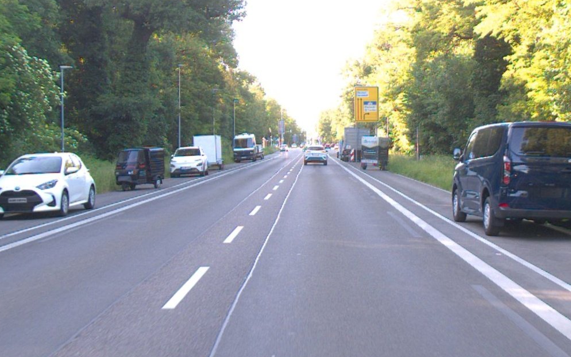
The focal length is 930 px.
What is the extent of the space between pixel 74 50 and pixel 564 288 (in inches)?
2302

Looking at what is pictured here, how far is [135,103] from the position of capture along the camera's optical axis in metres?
61.9

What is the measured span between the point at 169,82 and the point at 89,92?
12696 mm

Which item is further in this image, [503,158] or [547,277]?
[503,158]

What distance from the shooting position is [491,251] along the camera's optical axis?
14031 mm

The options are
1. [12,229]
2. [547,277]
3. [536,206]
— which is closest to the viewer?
[547,277]

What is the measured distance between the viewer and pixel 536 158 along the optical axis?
1567 cm

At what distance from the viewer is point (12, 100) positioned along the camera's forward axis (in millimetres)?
32737

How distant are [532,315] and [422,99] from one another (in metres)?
66.1

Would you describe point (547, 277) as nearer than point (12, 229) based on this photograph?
Yes

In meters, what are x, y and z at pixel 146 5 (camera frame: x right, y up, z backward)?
(-8.57, 10.17, -57.41)

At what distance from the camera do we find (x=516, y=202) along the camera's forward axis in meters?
15.8

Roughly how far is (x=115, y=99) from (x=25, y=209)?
132 feet

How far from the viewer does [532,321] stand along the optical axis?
8.34m

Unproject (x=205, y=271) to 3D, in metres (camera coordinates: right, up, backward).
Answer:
(-0.97, -1.09, -11.48)

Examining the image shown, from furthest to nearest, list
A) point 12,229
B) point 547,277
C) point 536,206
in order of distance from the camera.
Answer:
point 12,229 → point 536,206 → point 547,277

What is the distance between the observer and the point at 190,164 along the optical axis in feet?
163

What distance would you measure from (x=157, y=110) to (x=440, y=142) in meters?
23.0

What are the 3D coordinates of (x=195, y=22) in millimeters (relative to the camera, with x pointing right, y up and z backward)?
(-6065, 9953, -62236)

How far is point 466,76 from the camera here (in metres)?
55.2

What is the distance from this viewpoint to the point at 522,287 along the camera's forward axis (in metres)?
10.4

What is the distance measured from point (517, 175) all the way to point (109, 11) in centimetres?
5411
